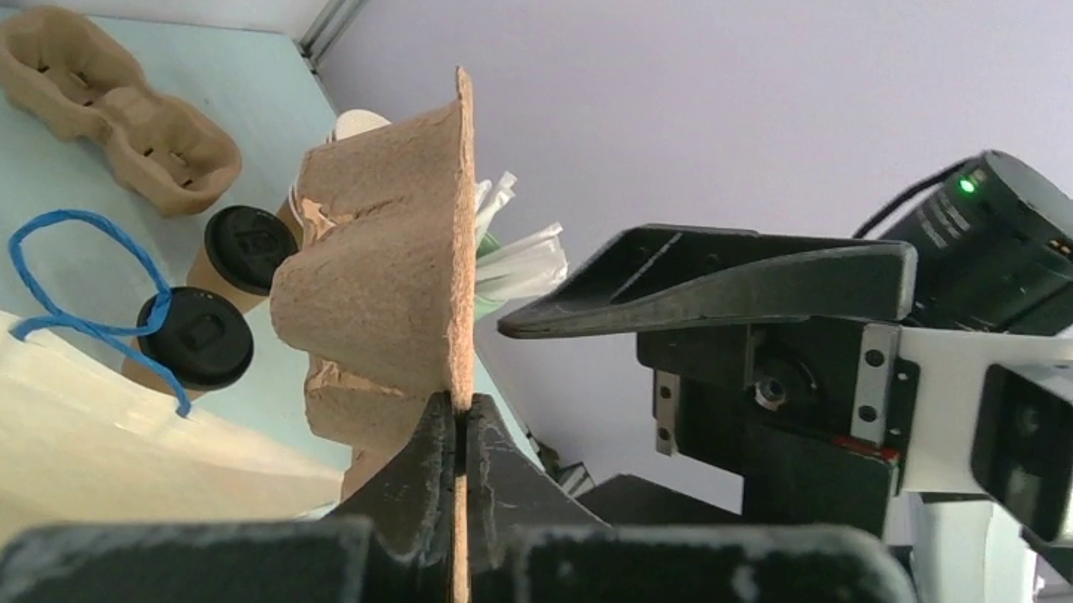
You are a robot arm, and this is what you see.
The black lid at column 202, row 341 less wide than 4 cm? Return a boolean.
False
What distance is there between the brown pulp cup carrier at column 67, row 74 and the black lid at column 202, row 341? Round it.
32 cm
